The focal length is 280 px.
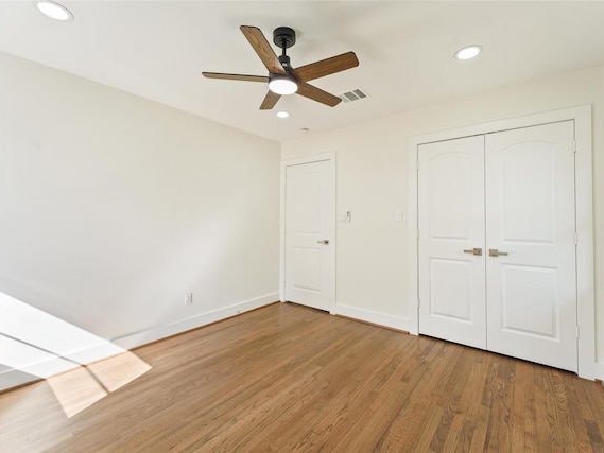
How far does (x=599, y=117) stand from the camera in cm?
215

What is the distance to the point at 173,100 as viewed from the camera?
299 centimetres

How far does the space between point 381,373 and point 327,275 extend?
5.65 feet

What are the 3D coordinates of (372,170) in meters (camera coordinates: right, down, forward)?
(0.88, -0.70, 3.46)

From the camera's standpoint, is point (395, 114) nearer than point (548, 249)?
No

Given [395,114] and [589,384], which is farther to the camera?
[395,114]

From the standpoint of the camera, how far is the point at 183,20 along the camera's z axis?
71.1 inches

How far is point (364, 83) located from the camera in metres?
2.53

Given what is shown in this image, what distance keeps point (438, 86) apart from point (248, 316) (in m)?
3.43

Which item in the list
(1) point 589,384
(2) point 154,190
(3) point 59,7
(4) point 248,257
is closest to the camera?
(3) point 59,7

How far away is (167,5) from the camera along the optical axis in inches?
66.3

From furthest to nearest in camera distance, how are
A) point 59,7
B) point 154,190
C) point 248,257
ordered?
point 248,257 > point 154,190 > point 59,7

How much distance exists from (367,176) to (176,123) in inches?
91.1

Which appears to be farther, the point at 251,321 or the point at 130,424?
the point at 251,321

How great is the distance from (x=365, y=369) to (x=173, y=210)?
2.57m

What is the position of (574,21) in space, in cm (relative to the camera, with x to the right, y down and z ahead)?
(171, -128, 169)

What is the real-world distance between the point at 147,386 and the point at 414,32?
323 cm

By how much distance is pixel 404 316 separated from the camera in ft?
10.5

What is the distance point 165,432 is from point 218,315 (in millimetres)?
1896

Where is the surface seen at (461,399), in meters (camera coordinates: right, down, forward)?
(1.14, 1.23, 1.96)

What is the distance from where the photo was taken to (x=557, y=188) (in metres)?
2.29

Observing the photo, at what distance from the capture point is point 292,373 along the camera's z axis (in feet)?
7.73

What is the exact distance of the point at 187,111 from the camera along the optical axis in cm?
329
